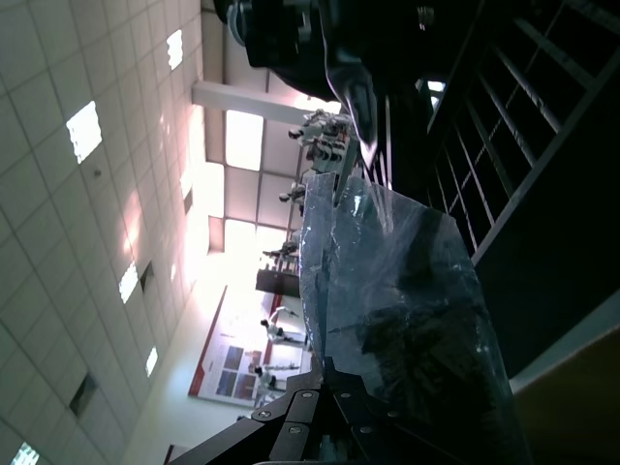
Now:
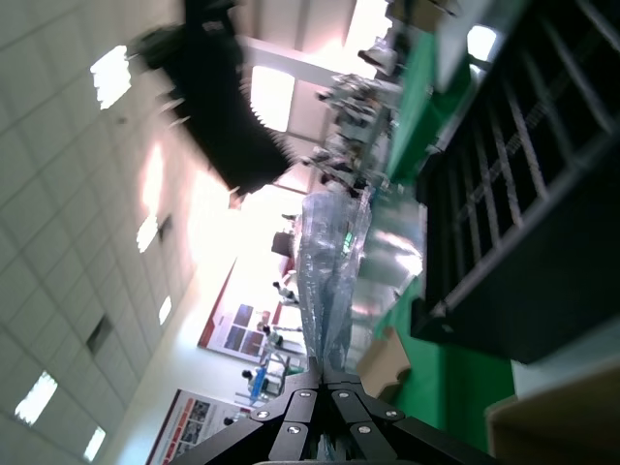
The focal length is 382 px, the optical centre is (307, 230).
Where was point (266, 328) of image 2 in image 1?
[258, 369]
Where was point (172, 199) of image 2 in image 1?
[152, 246]
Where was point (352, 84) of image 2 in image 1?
[320, 120]
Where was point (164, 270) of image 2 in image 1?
[148, 320]
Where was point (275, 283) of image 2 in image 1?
[263, 321]
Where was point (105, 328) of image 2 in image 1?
[89, 388]
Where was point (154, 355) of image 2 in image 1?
[143, 410]
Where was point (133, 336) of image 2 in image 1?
[119, 393]
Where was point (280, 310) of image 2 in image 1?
[271, 349]
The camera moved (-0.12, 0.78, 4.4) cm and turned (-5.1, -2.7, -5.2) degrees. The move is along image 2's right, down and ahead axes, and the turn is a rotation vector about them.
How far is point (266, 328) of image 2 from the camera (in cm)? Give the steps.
Same point in image 1: (258, 369)
Lens distortion: small
Without the rotation = (258, 369) rotated by (5.1, 2.7, 5.2) degrees = (267, 327)
Disparity in x = 267 - 266 = 1 px, too small to triangulate
Depth ≈ 772.7 cm
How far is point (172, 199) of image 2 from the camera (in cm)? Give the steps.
Same point in image 1: (152, 246)
Lens distortion: small
Without the rotation = (152, 246) rotated by (5.1, 2.7, 5.2) degrees = (173, 199)
Disparity in x = 173 - 172 = 1 px, too small to triangulate
Depth ≈ 690.9 cm
